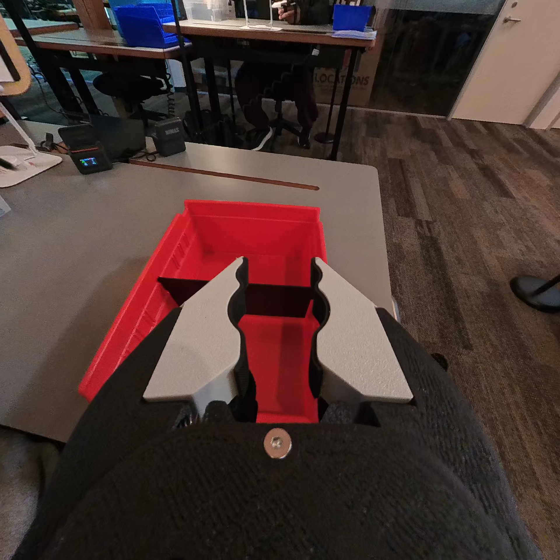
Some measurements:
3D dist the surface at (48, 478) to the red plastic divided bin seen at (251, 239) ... 17.0 in
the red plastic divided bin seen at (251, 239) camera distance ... 16.1 in
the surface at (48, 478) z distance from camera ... 12.2 in
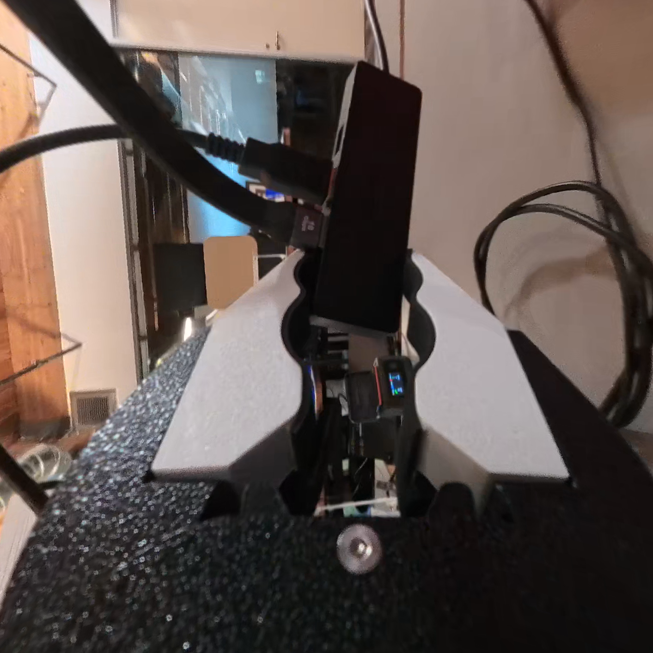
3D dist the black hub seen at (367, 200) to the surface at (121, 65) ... 3.1 in
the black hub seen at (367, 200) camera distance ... 5.0 in
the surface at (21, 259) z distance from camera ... 142.1 in
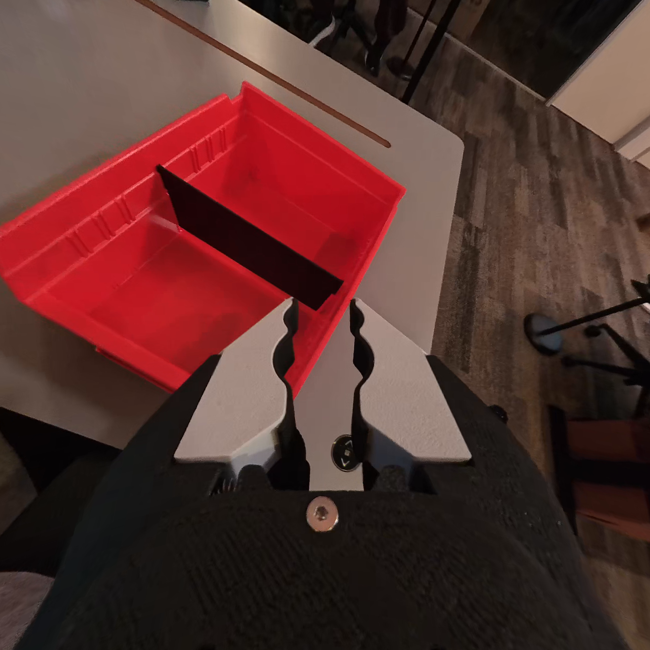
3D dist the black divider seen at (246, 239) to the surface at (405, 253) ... 9.9 in
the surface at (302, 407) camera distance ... 11.3 in
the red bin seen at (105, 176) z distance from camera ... 8.2 in
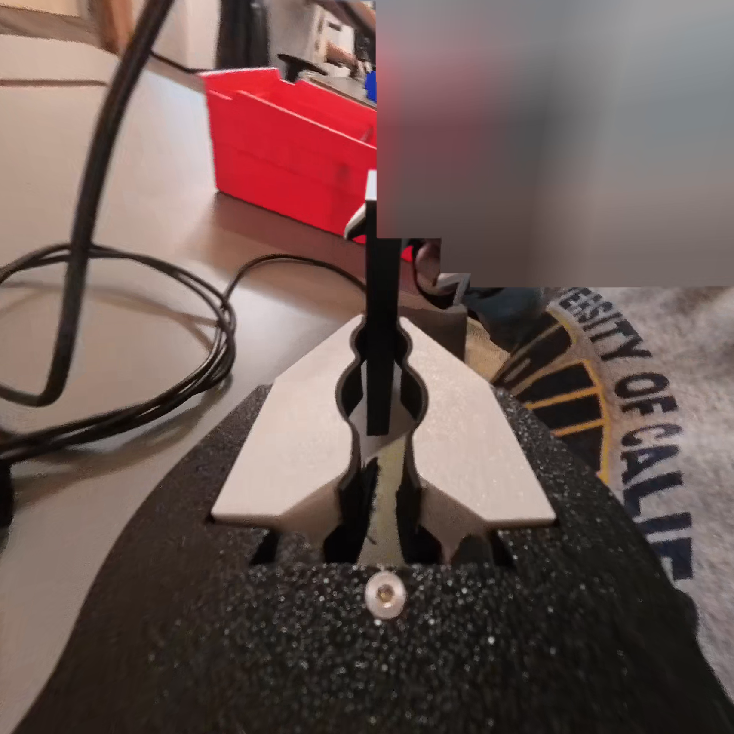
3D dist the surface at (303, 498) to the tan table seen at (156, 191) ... 15.4 in
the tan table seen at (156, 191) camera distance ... 13.6 in
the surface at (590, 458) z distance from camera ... 6.0 in
